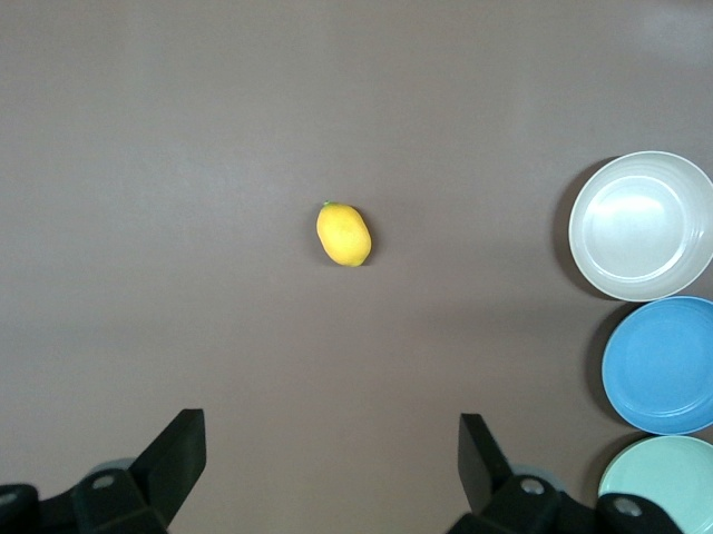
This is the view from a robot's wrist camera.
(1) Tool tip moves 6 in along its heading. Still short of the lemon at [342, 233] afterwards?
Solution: Yes
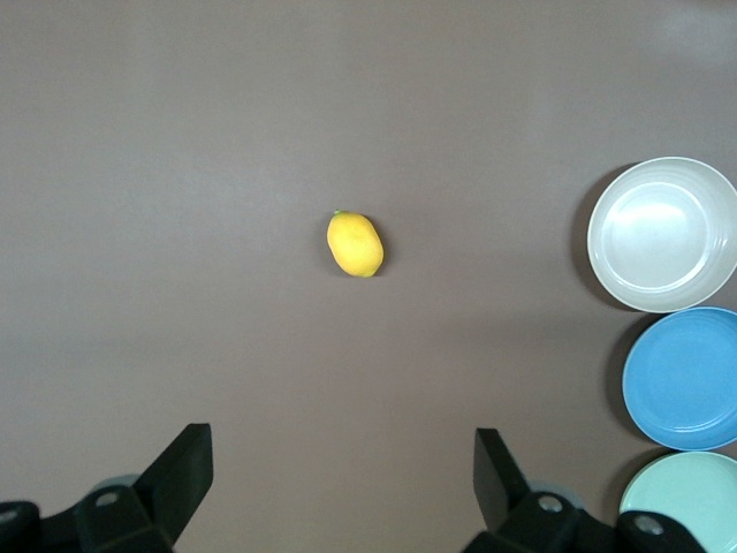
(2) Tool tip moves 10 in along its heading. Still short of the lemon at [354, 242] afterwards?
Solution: Yes
